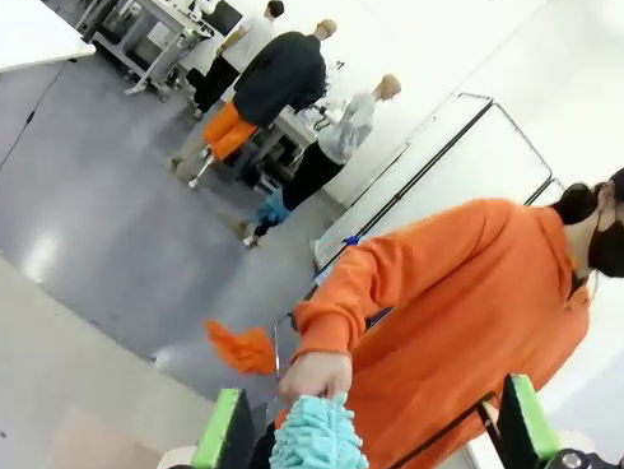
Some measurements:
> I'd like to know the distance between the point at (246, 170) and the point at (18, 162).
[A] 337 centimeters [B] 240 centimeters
[B] 240 centimeters
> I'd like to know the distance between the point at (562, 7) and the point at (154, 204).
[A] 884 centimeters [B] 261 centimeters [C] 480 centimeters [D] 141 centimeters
[C] 480 centimeters
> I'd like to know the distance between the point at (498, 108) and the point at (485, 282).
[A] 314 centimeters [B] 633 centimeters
[A] 314 centimeters
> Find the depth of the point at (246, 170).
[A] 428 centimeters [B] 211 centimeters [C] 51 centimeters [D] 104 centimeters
[A] 428 centimeters
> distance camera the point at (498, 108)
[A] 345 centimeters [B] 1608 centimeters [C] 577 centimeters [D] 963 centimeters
[A] 345 centimeters
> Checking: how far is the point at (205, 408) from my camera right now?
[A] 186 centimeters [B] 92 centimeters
[A] 186 centimeters
